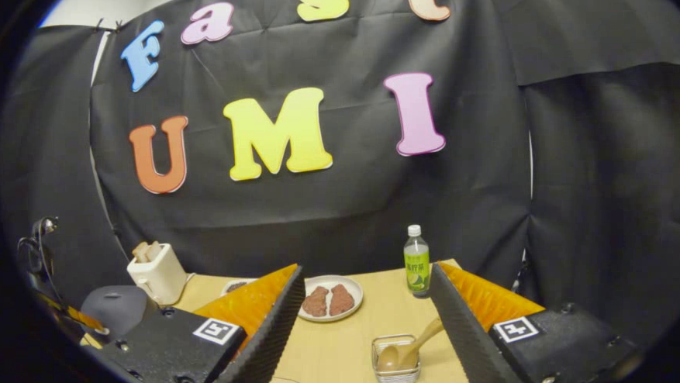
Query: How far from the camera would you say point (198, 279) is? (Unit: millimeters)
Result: 736 millimeters.
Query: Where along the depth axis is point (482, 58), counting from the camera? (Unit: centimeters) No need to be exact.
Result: 68 centimeters.
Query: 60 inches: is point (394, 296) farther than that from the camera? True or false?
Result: False.
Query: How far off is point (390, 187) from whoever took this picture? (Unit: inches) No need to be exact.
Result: 30 inches.
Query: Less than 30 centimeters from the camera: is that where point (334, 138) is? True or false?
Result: False.
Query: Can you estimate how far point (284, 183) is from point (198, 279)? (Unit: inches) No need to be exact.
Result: 21 inches.
